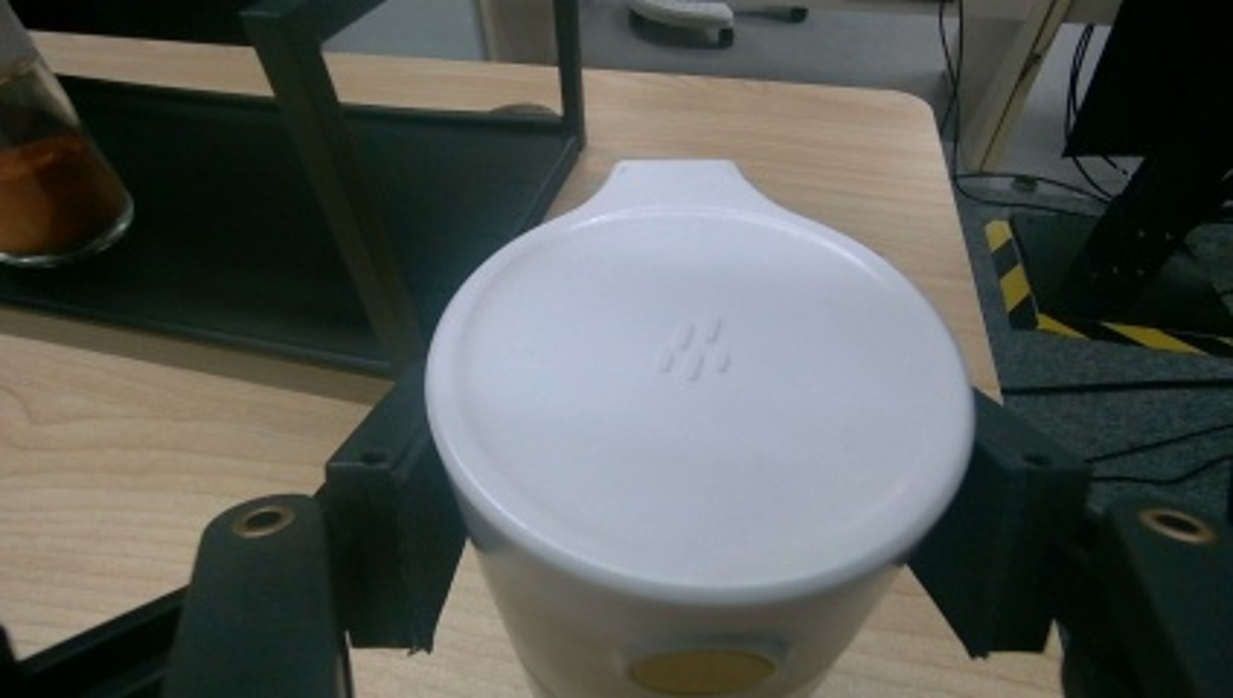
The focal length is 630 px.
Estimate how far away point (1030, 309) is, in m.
1.295
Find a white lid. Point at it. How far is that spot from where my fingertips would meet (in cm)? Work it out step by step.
Where the fingertips would meet: at (665, 398), depth ≈ 11.2 cm
White lid: at (699, 394), depth ≈ 6.6 cm
Forward = object depth − fingertip depth = 6.6 − 11.2 = -4.6 cm
Right of the fingertips ≈ 0.0 cm
Down from the fingertips ≈ -0.4 cm
Total distance = √(forward² + right² + down²) = √((-4.6)² + 0.0² + (-0.4)²) = 4.6 cm
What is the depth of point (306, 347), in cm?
24.7
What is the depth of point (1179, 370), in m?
1.198
